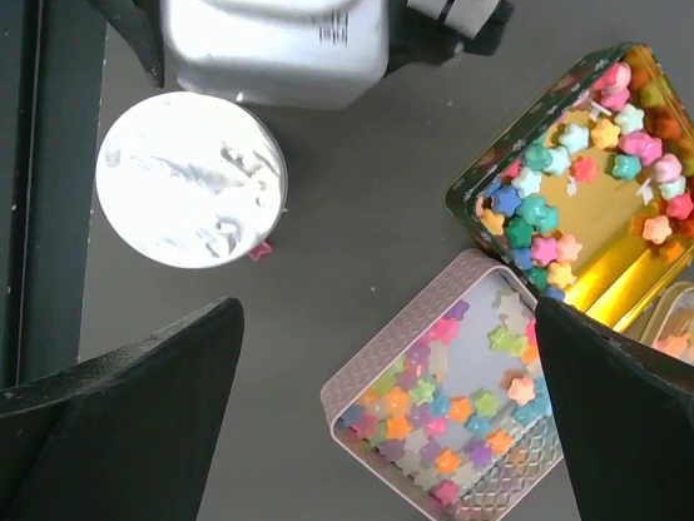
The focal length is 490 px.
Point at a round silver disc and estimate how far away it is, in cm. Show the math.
Location: (191, 174)
Edges: (97, 162), (283, 200)
Size in pixels = sqrt((283 - 97)^2 + (200 - 162)^2) = 190 px
Physical size: about 8.3 cm
Depth = focal length * physical size / size in pixels = 490 * 8.3 / 190 = 21.4 cm
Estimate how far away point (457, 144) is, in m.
0.367
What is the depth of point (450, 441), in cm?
40.8
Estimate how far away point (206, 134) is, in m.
0.225
